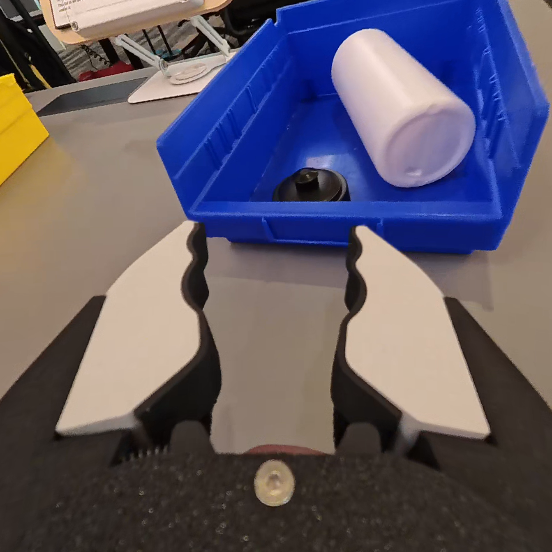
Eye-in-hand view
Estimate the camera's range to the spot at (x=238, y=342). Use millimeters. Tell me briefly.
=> Depth: 226 mm.
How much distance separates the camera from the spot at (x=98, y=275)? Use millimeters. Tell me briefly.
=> Roughly 307 mm.
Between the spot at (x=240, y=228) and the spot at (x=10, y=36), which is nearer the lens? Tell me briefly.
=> That would be the spot at (x=240, y=228).
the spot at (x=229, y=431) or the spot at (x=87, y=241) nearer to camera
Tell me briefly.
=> The spot at (x=229, y=431), I think.
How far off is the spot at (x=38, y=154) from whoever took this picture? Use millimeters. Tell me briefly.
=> Roughly 547 mm from the viewpoint.
